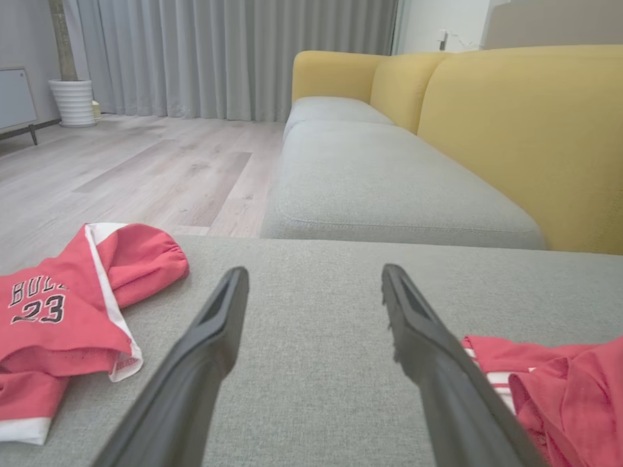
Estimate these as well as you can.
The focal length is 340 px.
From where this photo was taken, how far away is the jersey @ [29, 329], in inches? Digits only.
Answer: 9.4
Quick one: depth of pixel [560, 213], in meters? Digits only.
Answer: 0.685
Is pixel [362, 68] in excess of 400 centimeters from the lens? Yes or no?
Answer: no
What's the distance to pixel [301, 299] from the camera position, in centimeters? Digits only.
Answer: 33.8
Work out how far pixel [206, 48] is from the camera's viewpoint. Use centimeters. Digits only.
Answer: 341.3
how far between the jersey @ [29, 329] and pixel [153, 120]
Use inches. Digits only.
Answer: 146.1
